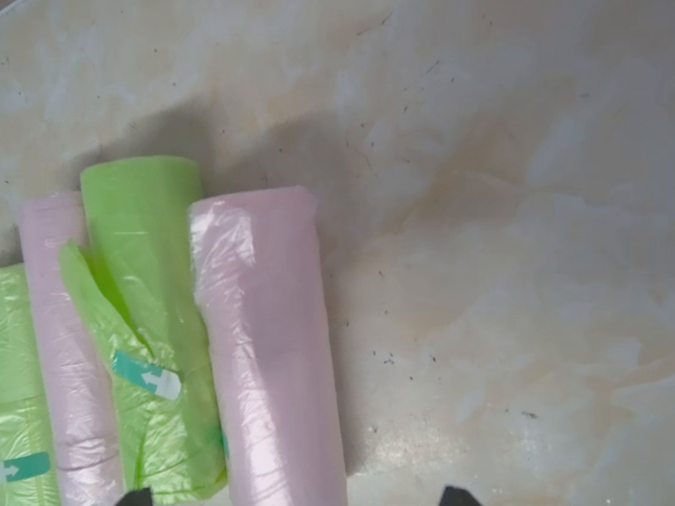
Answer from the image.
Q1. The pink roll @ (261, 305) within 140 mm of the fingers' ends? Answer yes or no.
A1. yes

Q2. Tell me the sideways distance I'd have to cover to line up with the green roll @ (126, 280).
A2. 69 mm to the left

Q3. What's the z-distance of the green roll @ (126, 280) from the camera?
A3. approx. 157 mm

